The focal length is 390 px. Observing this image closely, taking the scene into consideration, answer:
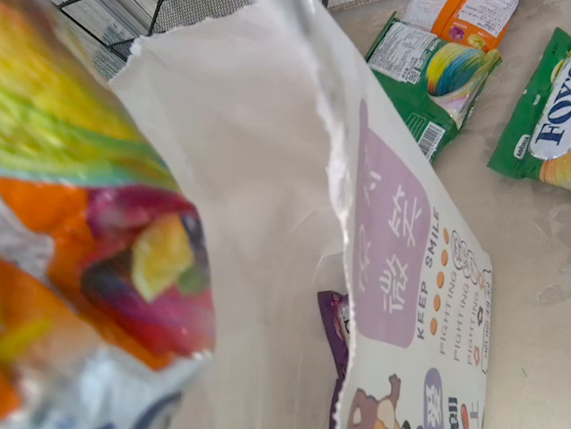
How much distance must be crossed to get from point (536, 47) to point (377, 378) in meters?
0.40

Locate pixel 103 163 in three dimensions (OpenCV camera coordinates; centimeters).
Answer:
(-3.4, -0.9, 8.2)

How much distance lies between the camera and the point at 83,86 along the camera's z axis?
83mm

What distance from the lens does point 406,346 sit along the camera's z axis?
5.05 inches

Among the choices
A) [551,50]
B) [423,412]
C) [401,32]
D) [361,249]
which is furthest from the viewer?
[401,32]

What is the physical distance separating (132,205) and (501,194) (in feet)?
1.10

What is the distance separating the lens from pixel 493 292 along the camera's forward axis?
30.2 cm

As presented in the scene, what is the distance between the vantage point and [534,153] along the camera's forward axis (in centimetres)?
30.6

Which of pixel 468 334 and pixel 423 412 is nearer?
pixel 423 412

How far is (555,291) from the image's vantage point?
0.28 metres

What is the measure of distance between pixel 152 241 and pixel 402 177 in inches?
3.38

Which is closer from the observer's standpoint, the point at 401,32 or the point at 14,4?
the point at 14,4

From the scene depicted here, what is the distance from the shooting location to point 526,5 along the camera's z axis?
0.39 m

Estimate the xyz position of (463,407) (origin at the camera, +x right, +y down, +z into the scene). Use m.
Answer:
(0.093, 0.095, 0.186)

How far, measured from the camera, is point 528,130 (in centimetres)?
32.4

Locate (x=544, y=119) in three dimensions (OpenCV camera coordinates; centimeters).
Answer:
(22.4, -7.7, 31.2)

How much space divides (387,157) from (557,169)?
251mm

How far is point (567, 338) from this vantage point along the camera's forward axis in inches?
10.27

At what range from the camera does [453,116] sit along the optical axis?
0.36 metres

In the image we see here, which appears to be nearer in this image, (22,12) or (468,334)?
(22,12)

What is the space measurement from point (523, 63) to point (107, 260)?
0.42m

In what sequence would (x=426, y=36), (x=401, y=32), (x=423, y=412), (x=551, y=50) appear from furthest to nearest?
1. (x=401, y=32)
2. (x=426, y=36)
3. (x=551, y=50)
4. (x=423, y=412)

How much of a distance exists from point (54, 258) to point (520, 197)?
1.143 ft
